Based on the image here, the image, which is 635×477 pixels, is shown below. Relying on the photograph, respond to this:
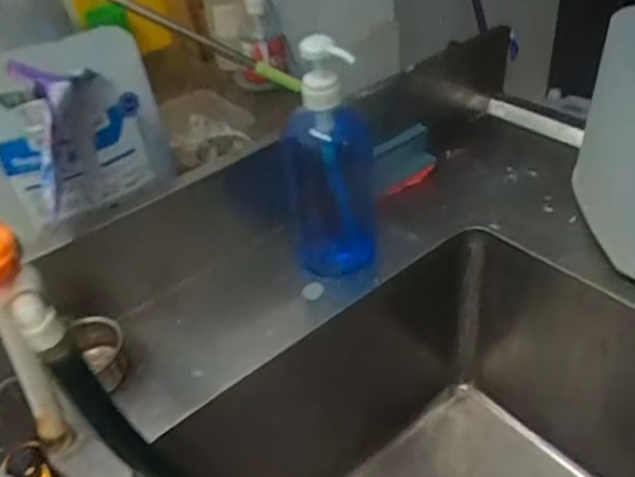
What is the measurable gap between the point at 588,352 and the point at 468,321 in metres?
0.145

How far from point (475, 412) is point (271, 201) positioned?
16.85 inches

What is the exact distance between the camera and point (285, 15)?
100.6 cm

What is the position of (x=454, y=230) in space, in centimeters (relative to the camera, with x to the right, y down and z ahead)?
(16.3, -1.0, 70.6)

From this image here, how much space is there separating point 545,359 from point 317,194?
1.123 feet

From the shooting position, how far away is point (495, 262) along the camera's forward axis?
68.6 cm

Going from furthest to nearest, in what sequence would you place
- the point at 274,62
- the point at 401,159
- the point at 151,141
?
the point at 274,62
the point at 401,159
the point at 151,141

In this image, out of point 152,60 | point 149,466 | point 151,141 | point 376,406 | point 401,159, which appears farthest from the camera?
point 152,60

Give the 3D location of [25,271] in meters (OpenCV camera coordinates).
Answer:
(-0.164, 0.019, 0.336)

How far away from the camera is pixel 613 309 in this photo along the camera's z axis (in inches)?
23.39

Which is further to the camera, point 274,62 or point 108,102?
point 274,62

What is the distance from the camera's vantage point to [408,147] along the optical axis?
0.738m

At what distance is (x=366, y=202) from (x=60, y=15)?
1.670 ft

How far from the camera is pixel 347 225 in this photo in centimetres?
64.7

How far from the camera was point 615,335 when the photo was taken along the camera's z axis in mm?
618

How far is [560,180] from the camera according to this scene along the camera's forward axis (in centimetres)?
71.4

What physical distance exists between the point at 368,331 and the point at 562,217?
0.262 meters

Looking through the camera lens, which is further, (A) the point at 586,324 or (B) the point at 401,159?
(B) the point at 401,159

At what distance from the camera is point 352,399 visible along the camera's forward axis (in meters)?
0.808

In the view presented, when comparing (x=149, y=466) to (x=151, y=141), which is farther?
(x=151, y=141)

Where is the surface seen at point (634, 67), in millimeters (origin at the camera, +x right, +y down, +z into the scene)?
(330, -178, 621)

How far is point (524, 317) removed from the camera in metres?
0.696

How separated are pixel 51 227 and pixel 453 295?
44.7 centimetres
